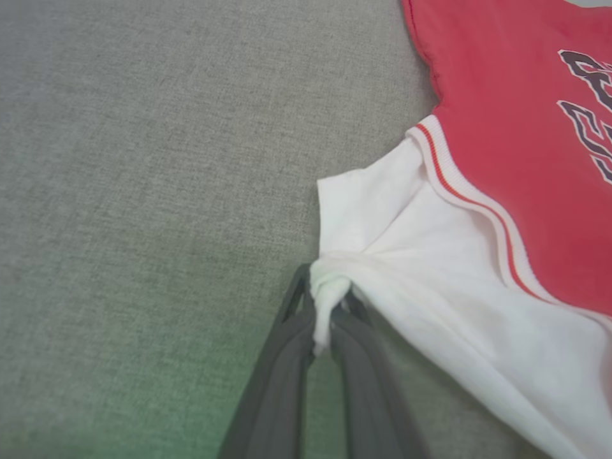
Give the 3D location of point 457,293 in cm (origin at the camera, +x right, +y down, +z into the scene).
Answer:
(5.2, 2.2, 10.5)

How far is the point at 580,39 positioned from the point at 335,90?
208mm

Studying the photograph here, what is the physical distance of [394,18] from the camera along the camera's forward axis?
0.20m

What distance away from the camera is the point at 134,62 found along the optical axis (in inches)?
6.03

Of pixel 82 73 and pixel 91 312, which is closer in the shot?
pixel 91 312

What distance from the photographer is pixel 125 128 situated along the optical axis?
0.13 meters

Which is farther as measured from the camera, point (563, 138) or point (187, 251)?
point (563, 138)

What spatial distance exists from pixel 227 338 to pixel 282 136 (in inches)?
3.31

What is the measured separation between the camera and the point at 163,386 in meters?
0.10

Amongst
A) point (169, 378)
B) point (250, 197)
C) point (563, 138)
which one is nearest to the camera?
point (169, 378)

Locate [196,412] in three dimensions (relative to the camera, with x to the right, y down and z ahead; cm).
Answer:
(-3.3, 5.5, 9.6)

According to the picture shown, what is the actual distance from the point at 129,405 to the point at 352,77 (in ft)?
0.54

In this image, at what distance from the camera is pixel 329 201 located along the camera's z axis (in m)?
0.12

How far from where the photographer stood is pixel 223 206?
0.12 m

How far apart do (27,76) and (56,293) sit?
0.363 feet

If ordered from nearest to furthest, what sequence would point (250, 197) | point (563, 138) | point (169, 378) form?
point (169, 378)
point (250, 197)
point (563, 138)

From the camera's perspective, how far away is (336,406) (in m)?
0.10

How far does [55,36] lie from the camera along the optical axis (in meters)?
0.16

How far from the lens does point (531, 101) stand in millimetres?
161

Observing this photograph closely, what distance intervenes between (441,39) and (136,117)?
172 millimetres

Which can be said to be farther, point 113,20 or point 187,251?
point 113,20

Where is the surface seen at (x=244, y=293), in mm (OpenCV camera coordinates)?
(-21, 22, 109)

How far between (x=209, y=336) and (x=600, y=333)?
13.8 cm
